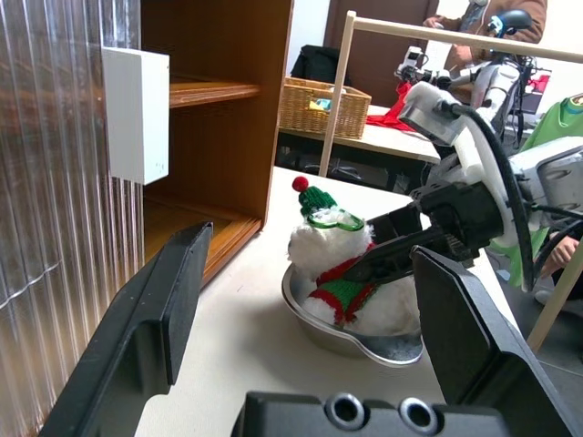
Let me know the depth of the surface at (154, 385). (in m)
around 0.075 m
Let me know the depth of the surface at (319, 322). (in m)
around 0.249 m
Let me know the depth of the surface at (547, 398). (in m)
around 0.062 m
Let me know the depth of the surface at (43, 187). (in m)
around 0.140 m
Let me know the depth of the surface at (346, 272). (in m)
around 0.266 m
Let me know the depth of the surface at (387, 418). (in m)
around 0.059 m
